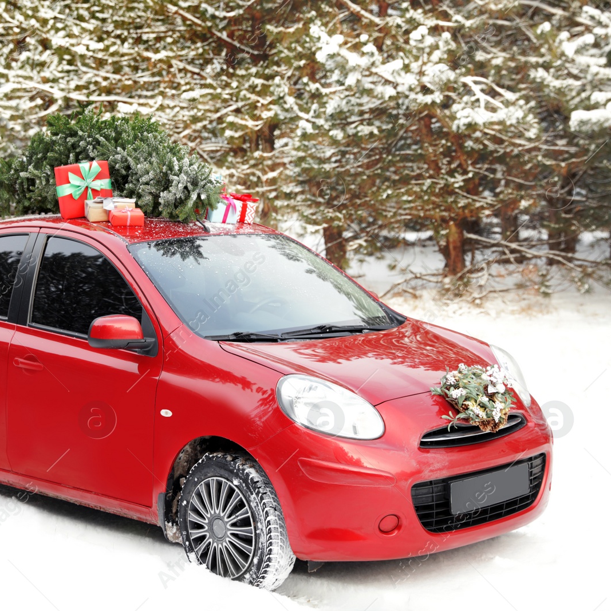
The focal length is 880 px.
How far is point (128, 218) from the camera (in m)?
5.352
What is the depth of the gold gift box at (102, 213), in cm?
552.0
